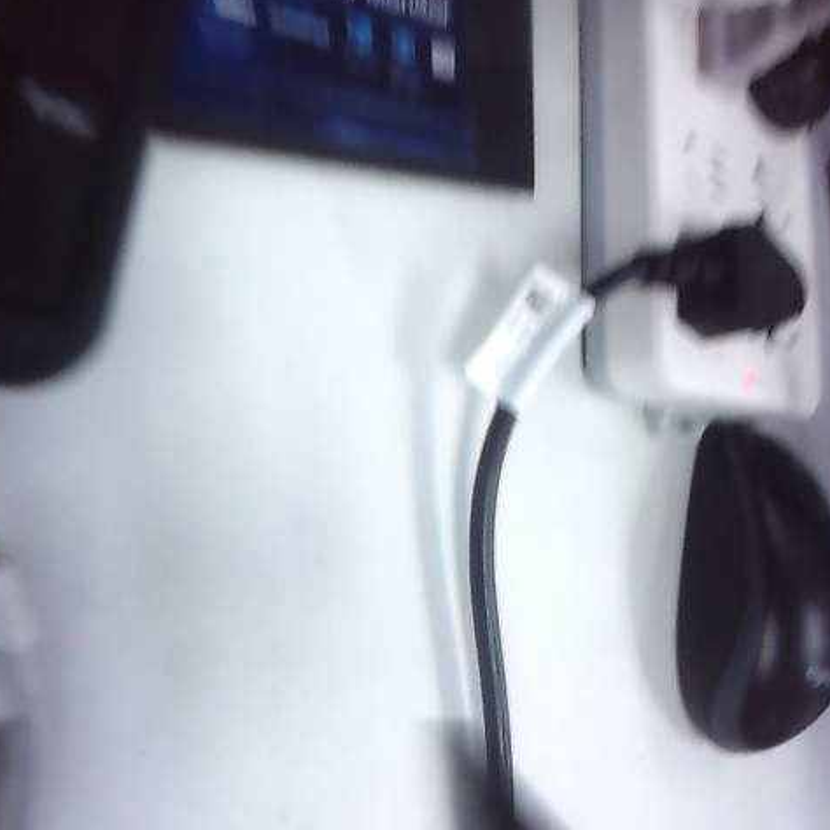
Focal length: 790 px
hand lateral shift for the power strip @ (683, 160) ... 125 millimetres to the right
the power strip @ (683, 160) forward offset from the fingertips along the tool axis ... 189 millimetres
